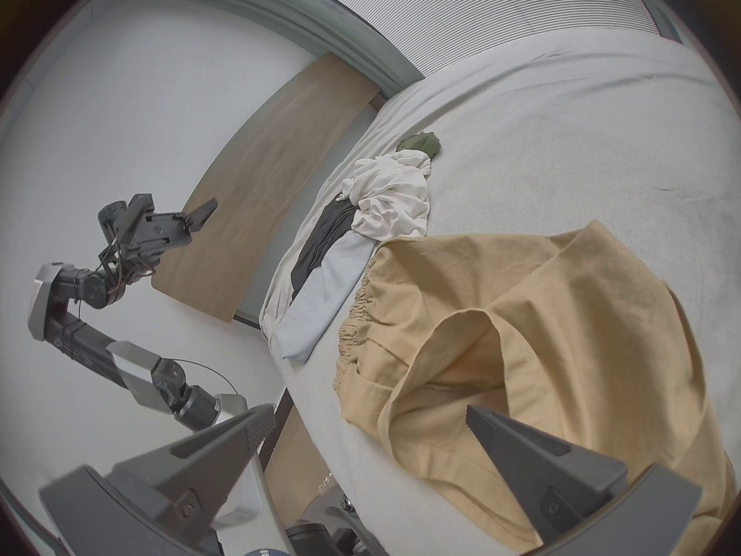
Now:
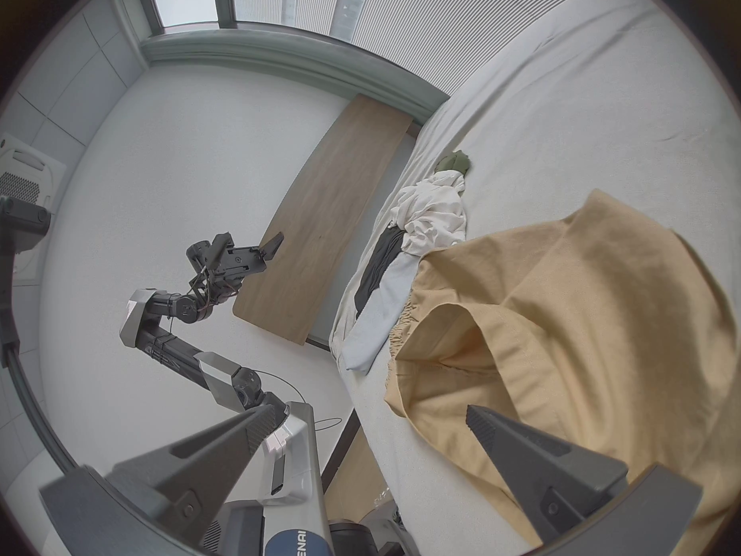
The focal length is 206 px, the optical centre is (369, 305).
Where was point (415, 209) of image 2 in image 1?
[373, 185]
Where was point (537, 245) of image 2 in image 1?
[521, 257]
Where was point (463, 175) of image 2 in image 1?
[431, 159]
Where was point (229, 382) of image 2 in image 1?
[148, 379]
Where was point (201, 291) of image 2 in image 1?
[112, 266]
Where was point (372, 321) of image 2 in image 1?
[311, 303]
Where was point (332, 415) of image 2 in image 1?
[264, 396]
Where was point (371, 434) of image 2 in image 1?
[314, 431]
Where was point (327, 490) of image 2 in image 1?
[264, 472]
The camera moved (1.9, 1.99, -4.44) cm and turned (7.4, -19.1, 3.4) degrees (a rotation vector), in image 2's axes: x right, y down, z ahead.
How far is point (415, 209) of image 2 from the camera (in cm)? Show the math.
Same point in image 1: (373, 185)
Lens distortion: too large to triangulate
Depth ~ 39.5 cm
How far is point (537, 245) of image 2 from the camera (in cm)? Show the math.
Same point in image 1: (521, 257)
Lens distortion: too large to triangulate
Depth ~ 14.6 cm
